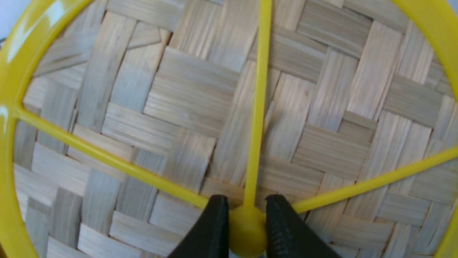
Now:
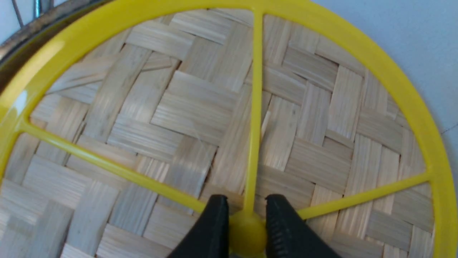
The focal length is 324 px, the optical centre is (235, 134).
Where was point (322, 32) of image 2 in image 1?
out of view
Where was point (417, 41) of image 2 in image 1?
out of view
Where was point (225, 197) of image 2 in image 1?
on the gripper
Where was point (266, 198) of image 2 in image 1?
on the gripper
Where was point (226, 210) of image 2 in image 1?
on the gripper
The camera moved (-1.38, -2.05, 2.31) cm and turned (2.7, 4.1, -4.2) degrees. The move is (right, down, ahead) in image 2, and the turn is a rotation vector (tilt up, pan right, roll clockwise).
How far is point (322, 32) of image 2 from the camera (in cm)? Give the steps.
Match in image 1: out of view, so can't triangulate
Depth by eye ≈ 14.2 cm
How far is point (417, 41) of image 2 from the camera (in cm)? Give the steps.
Match in image 1: out of view, so can't triangulate
Depth by eye ≈ 17.4 cm
